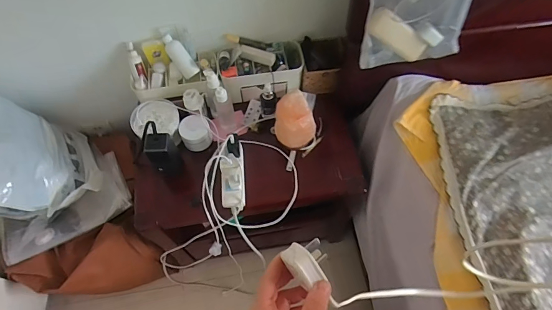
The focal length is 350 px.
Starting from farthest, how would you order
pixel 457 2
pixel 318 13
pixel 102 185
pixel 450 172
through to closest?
pixel 102 185
pixel 318 13
pixel 450 172
pixel 457 2

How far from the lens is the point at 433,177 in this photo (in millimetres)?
860

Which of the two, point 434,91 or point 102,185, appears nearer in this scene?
point 434,91

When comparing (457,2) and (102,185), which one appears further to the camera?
(102,185)

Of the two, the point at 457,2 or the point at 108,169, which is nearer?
the point at 457,2

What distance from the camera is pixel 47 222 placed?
3.319ft

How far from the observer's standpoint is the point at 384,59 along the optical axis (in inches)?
32.24

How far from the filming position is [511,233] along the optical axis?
2.481ft

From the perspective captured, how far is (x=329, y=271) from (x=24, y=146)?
1.135 m

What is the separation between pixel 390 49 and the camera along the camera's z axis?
0.803m

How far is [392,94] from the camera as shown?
36.45 inches

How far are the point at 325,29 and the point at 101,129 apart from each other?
81.7cm

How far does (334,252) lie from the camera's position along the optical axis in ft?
4.655

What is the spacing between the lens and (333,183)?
3.352 feet

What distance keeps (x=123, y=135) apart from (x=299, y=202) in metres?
0.631

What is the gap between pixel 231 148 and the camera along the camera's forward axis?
0.860 m

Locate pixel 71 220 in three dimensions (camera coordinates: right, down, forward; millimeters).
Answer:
(-613, 196, 1038)

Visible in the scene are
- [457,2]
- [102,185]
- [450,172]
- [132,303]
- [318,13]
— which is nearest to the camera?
[457,2]

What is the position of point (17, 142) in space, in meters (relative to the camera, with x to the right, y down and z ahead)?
(-0.644, -0.030, 0.859)

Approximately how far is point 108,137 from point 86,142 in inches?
2.71

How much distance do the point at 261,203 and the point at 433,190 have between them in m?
0.433

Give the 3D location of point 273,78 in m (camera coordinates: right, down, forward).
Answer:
(-0.008, -0.207, 0.929)

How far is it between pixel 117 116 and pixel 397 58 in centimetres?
90.5
